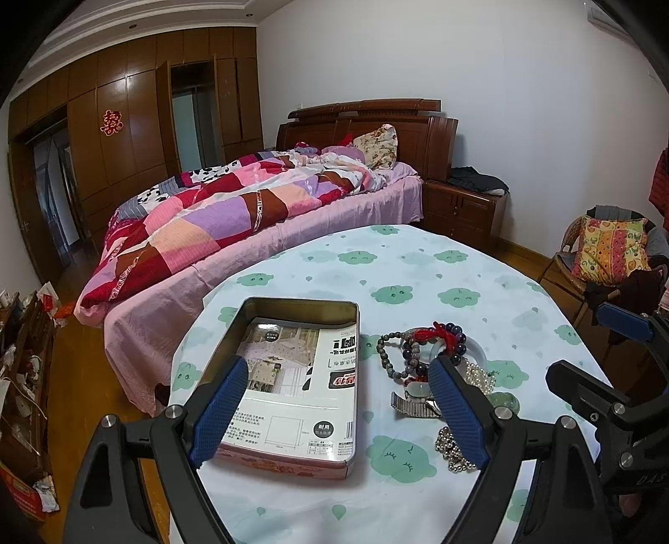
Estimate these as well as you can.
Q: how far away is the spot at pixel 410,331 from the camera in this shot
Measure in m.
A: 0.316 meters
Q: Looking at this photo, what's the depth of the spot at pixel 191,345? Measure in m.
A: 0.303 meters
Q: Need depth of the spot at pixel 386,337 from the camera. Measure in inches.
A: 11.9 inches
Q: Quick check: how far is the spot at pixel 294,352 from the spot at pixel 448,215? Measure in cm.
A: 155.7 centimeters
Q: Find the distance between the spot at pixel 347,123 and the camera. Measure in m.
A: 1.915 meters
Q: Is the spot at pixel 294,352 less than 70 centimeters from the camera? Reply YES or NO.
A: YES
